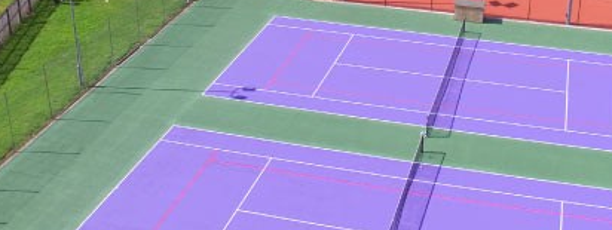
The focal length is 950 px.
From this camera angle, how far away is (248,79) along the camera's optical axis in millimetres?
42127

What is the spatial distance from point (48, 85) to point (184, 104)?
6513 millimetres

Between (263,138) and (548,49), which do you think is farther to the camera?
(548,49)

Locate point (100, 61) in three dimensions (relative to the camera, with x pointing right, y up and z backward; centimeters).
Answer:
(-929, 241, -4413)

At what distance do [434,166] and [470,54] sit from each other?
38.0 feet

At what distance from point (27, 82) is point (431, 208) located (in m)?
20.3

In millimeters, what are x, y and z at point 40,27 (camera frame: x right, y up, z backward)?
(-13382, 4419, -49555)

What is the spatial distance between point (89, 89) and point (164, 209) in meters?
10.8

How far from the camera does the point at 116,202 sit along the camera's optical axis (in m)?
32.9

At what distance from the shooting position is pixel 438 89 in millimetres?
41353

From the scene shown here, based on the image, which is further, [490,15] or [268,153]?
[490,15]

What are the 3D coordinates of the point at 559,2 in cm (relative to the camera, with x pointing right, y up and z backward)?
(1401, 626, -5221)

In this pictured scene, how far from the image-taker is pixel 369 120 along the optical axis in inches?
1523

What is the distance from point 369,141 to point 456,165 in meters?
3.74

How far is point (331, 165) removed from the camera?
116 feet

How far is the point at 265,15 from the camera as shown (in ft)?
163

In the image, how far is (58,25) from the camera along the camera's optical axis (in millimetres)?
49560

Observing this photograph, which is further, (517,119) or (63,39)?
(63,39)

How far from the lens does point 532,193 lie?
3348cm

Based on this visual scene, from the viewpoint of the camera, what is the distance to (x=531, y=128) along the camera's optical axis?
125 ft

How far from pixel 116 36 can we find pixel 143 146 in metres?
11.8
